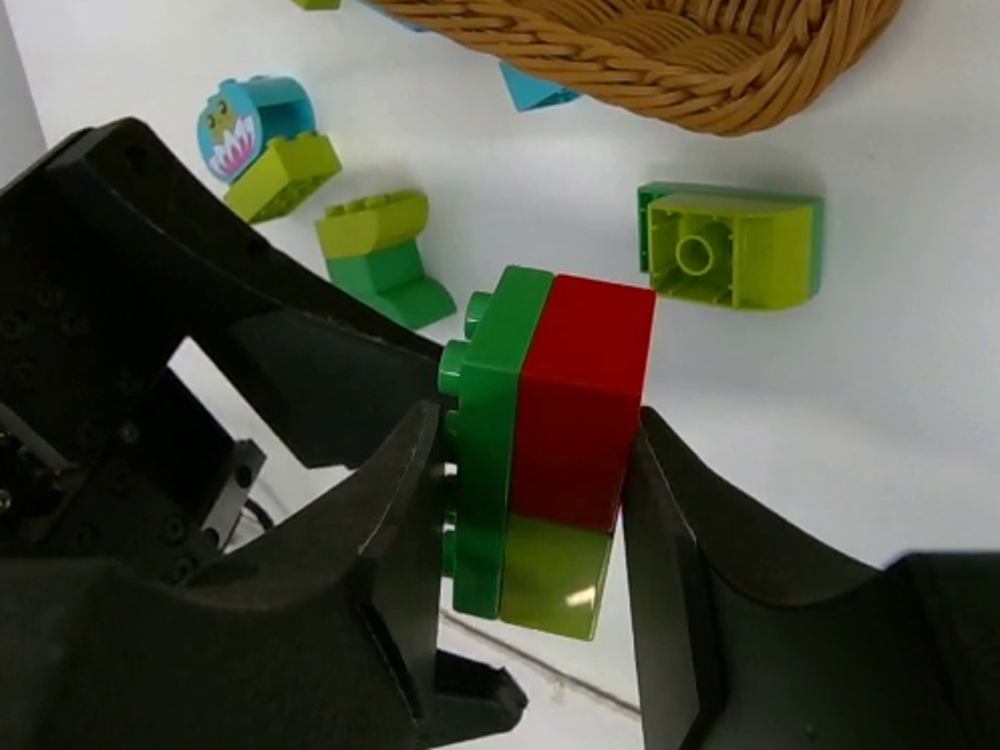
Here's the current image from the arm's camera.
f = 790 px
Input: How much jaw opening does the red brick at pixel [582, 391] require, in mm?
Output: roughly 18 mm
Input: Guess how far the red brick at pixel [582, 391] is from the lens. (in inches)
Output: Close to 4.8 in.
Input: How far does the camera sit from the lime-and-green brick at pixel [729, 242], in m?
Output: I'd say 0.249 m.
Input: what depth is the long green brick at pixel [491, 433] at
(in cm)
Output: 12.9 cm, roughly.
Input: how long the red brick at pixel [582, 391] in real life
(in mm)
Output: I'd say 42 mm.
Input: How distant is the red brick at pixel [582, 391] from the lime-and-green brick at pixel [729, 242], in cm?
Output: Around 14.0 cm, point to point.
